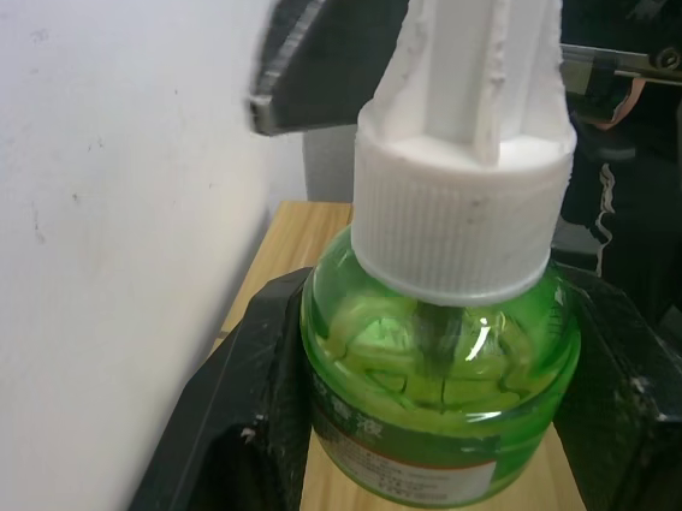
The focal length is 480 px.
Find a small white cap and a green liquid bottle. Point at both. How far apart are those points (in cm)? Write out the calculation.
Small white cap: at (466, 146), depth ≈ 5.3 cm
Green liquid bottle: at (437, 398), depth ≈ 6.0 cm
Offset across the image ≈ 3.1 cm
Depth offset = 6.0 − 5.3 = 0.7 cm
Distance = √(offset across the image² + depth offset²) = √(3.1² + 0.7²) = 3.2 cm
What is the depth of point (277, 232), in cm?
53.0
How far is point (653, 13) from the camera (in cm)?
10.3
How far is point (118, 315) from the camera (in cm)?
28.3
